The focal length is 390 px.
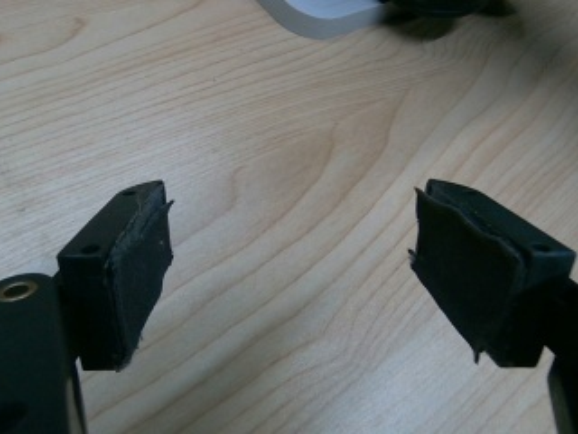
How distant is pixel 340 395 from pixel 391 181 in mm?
90

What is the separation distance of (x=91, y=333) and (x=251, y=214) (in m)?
0.080

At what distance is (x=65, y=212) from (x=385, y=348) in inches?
4.56

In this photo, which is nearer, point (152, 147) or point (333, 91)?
point (152, 147)

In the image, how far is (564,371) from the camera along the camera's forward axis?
0.070 meters

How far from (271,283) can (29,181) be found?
3.44 inches

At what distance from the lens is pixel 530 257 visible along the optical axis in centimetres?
7.2

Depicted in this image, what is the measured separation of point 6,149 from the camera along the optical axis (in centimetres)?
12.7

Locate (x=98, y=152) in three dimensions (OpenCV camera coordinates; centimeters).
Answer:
(-6.9, -2.3, 13.7)

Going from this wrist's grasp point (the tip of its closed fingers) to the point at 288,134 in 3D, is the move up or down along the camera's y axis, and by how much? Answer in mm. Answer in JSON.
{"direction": "up", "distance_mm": 30}

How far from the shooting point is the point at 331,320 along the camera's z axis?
13.4 centimetres

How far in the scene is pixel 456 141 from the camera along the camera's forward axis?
19.8 cm

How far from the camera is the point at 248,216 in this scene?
5.64 inches

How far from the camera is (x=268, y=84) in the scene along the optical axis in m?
0.178

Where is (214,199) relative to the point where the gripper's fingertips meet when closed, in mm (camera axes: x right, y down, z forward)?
(-26, -2, 34)

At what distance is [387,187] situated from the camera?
0.170 meters

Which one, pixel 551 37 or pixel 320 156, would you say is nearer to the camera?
pixel 320 156

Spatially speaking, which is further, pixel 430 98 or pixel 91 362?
pixel 430 98

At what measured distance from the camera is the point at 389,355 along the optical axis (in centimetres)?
13.5

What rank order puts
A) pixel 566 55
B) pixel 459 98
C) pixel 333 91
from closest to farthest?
pixel 333 91 < pixel 459 98 < pixel 566 55

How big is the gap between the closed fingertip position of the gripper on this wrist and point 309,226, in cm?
4.3

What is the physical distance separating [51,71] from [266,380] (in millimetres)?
139

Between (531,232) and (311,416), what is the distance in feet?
0.263

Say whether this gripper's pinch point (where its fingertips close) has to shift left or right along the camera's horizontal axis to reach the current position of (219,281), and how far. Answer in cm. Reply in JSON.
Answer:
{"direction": "left", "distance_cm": 2.2}

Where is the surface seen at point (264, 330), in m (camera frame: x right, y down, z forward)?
(-0.008, 0.036, 0.126)

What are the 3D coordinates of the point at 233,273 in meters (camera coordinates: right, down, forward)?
(-0.019, 0.019, 0.131)

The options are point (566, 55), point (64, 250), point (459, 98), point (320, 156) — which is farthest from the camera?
point (566, 55)
